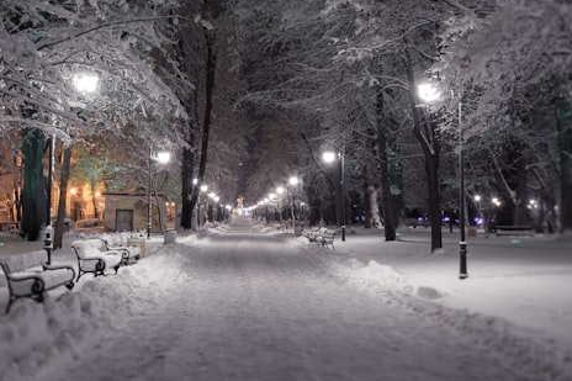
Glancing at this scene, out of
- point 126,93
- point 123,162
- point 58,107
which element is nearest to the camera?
point 58,107

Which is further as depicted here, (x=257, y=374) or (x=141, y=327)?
(x=141, y=327)

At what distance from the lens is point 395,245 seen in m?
28.1

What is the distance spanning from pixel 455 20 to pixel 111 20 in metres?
6.88

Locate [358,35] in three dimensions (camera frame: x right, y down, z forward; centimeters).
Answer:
(204, -446, 1962)

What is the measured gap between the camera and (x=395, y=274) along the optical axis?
17.1 meters

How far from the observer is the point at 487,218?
175ft

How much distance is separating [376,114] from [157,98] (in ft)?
50.6

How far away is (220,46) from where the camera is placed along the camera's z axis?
38614 millimetres

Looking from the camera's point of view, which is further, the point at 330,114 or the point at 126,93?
the point at 330,114

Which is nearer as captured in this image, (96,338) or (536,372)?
(536,372)

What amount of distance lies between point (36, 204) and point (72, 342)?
1912cm

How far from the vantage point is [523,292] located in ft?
44.1

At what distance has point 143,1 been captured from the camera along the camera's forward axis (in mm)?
22741

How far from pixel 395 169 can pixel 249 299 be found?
23.4 metres

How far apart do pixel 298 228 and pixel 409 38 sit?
31.8 meters

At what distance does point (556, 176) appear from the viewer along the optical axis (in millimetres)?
46855

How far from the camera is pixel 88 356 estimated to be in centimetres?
815

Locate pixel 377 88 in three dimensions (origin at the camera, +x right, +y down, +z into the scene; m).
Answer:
(3.52, -3.99, 26.79)

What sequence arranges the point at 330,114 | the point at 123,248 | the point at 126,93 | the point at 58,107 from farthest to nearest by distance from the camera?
the point at 330,114, the point at 123,248, the point at 126,93, the point at 58,107

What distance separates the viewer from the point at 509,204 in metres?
51.5

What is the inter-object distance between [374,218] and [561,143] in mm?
23142

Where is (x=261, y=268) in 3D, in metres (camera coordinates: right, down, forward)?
(-0.77, 2.35, 21.61)
